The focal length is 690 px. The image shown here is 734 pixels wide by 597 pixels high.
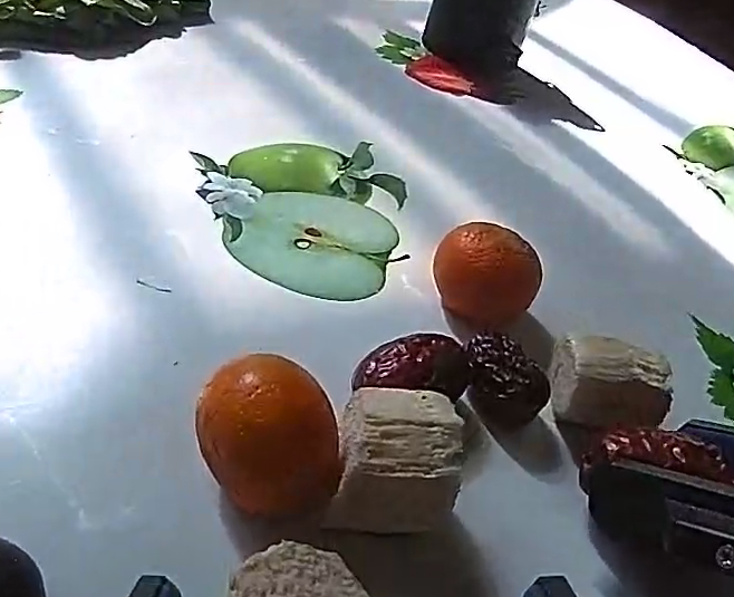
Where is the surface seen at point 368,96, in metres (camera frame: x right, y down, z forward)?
(0.001, -0.096, 0.315)

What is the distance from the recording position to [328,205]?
0.239 meters

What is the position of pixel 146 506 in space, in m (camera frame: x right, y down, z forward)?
(-0.048, 0.044, 0.140)

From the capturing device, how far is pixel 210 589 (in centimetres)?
12.9

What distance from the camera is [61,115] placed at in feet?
0.830

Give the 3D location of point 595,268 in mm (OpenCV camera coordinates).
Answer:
(85, -13, 248)

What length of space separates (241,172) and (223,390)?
12.7 cm

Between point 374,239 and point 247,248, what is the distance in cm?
4.3

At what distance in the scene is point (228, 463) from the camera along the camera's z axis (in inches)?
5.15

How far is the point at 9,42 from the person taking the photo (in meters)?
0.304

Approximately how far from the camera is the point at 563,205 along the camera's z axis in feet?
0.913

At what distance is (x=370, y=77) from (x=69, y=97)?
0.476 ft

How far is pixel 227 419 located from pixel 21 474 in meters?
0.053

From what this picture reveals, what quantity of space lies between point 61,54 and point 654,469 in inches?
12.20

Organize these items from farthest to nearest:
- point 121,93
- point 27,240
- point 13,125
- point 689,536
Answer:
point 121,93 > point 13,125 > point 27,240 > point 689,536

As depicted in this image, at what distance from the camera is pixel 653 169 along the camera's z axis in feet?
1.100

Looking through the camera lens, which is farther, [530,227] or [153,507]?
[530,227]

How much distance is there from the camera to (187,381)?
168mm

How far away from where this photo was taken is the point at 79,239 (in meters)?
0.199

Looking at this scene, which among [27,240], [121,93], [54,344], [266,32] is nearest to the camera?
[54,344]

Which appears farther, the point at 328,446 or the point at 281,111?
the point at 281,111

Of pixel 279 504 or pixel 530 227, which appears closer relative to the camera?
pixel 279 504

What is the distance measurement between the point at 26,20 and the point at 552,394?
307 millimetres
